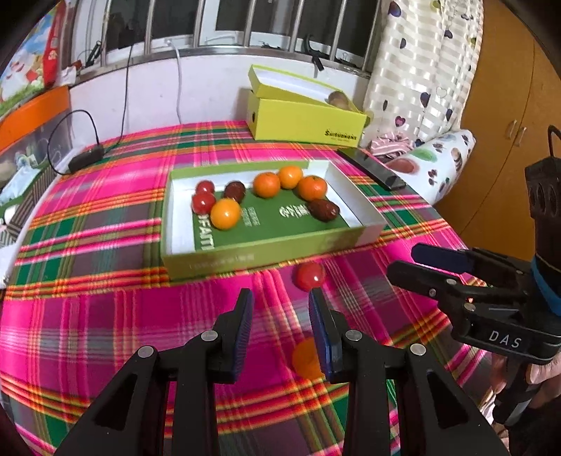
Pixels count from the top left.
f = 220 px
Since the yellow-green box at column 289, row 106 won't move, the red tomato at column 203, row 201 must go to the right in the image to meet it.
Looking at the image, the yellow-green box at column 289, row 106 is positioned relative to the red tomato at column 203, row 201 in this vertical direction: up.
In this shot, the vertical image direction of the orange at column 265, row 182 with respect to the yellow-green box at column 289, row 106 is down.
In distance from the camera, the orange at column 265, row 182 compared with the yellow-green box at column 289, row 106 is closer.
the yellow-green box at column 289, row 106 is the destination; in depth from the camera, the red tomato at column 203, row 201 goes farther
